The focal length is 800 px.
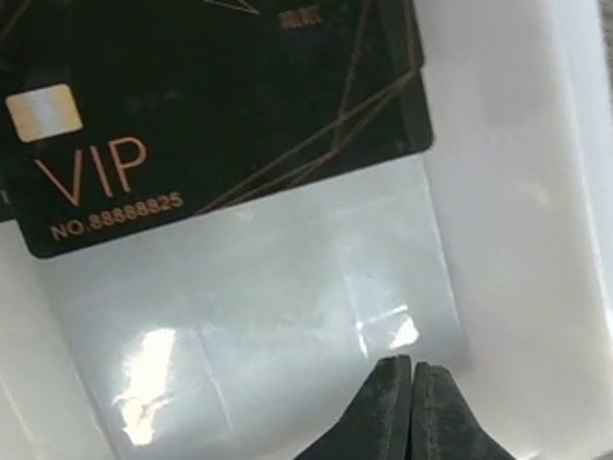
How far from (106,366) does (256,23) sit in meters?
0.10

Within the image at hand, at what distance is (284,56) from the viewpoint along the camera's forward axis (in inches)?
6.43

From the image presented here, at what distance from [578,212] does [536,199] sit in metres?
0.01

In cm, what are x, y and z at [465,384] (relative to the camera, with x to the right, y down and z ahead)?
(4.7, 4.5, 22.9)

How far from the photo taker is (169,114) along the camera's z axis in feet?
0.53

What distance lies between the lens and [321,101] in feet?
0.55

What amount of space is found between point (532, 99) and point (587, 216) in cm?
2.4

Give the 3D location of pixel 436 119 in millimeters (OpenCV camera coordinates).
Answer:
(31, -26, 190)

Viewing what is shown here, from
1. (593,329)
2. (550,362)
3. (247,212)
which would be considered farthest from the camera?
(247,212)

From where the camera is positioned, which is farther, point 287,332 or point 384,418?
point 287,332

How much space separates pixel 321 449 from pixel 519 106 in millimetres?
81

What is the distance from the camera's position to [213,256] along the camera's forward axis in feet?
0.67

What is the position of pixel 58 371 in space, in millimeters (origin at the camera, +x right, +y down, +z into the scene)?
(-58, 34, 199)

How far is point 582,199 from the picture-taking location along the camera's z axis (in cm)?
14.1

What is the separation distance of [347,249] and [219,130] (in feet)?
0.20

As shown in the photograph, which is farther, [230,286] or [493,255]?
[230,286]

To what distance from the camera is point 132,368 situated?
20.8 centimetres

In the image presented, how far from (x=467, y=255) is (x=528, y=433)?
1.89 inches

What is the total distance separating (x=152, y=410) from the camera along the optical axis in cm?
21.1

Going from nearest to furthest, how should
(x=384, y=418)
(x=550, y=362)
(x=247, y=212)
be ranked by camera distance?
1. (x=384, y=418)
2. (x=550, y=362)
3. (x=247, y=212)

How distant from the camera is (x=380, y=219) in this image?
0.21 meters

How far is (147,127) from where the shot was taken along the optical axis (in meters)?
0.16

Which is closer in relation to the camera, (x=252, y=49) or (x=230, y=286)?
(x=252, y=49)
